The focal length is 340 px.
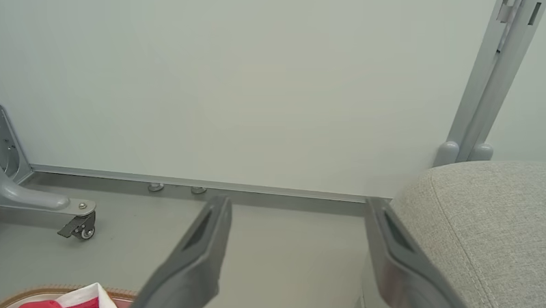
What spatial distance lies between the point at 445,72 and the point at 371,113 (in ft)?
0.482

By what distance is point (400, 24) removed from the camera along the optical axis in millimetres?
575

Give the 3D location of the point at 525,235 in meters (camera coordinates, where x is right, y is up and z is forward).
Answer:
(0.225, -0.073, 0.282)

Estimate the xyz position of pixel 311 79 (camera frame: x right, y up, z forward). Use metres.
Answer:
(0.074, 0.140, 0.638)

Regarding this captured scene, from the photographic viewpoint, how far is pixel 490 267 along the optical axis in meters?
0.268

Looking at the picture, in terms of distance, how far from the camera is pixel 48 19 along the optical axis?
0.634 m

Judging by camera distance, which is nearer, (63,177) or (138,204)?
(138,204)

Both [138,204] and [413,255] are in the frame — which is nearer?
[413,255]

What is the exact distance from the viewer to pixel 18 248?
2.285ft

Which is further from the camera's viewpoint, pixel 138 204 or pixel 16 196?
pixel 138 204

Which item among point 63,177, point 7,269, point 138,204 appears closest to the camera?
point 7,269

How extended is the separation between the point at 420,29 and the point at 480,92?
17.2 cm

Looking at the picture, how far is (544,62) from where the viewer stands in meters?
0.573

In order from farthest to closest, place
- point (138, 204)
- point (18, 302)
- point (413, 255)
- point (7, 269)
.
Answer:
point (138, 204) → point (7, 269) → point (18, 302) → point (413, 255)

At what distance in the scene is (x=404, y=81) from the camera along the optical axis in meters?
0.621

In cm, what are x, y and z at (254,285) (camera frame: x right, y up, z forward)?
(-3.5, -25.4, 63.3)

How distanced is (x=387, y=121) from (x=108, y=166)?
634 millimetres

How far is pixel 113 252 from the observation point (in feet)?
2.276

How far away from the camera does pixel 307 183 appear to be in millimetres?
758

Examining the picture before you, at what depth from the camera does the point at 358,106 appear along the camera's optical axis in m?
0.654

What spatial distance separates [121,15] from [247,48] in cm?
23.1

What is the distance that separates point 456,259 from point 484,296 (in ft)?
0.142

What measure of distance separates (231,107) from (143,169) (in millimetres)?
273
